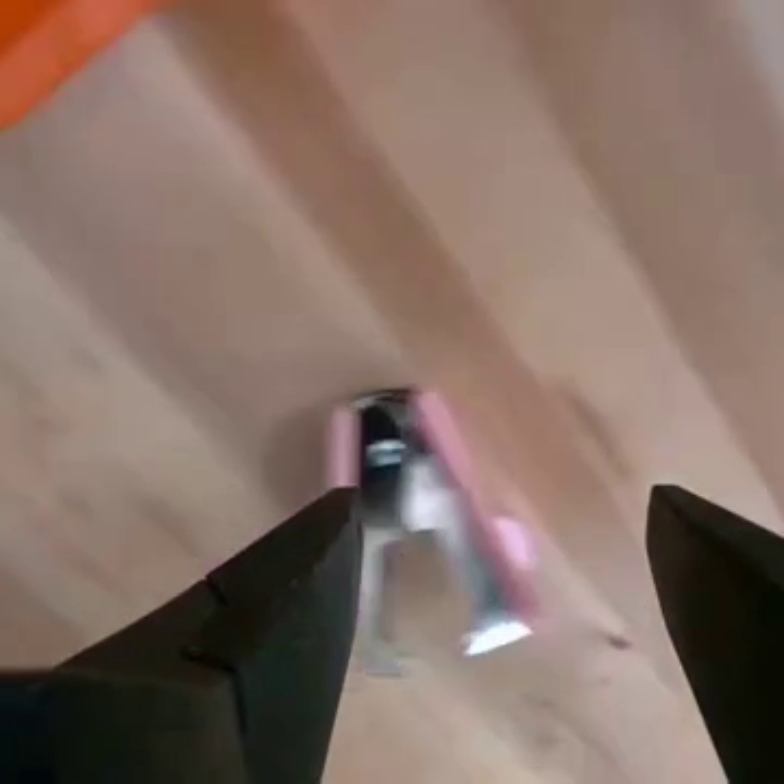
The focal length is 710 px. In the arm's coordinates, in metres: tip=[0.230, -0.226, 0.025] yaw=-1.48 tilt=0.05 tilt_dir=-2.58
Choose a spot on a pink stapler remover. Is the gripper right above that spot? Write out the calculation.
Pink stapler remover: at (434, 523)
Where the gripper would land: (497, 423)
Offset right in the image: about -0.012 m
Offset up in the image: about -0.016 m
Image right, in the arm's axes = (cos(yaw), sin(yaw)) = (cos(-1.48), sin(-1.48)) = (0.091, -0.996)
Image up, in the arm's axes = (-sin(yaw), cos(yaw)) = (0.996, 0.091)
Move = offset right * image right + offset up * image up = -0.012 * (0.091, -0.996) + (-0.016) * (0.996, 0.091) = (-0.017, 0.010) m
Goal = tip + move = (0.230, -0.226) + (-0.017, 0.010) = (0.213, -0.216) m
Distance to move = sqrt((-0.017)^2 + 0.010^2) = 0.01972 m
Lined up (within 0.02 m)? 0.01972 < 0.02, so yes
